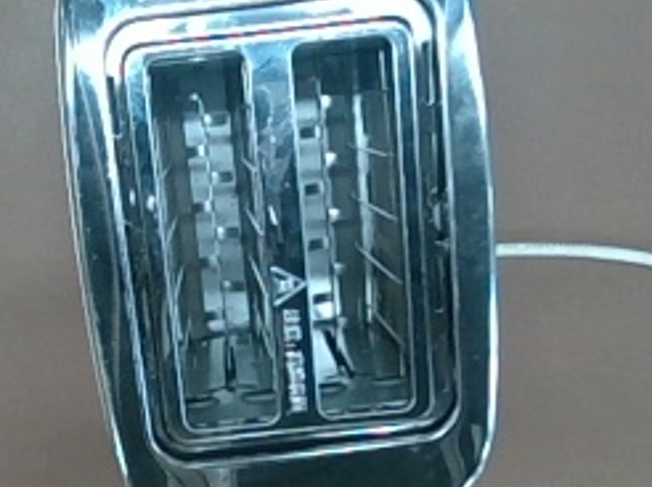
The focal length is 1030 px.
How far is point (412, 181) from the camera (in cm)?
37.9
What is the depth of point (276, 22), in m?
0.36
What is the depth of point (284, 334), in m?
0.39
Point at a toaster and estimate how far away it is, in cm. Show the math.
Pixel: (271, 321)
Opposite edges: (75, 233), (492, 193)
Span in the image = sqrt((492 - 75)**2 + (233 - 193)**2) = 419 px
Real span ~ 15.5 cm
Depth = focal length * real span / span in the image = 1030 * 15.5 / 419 = 38.1 cm
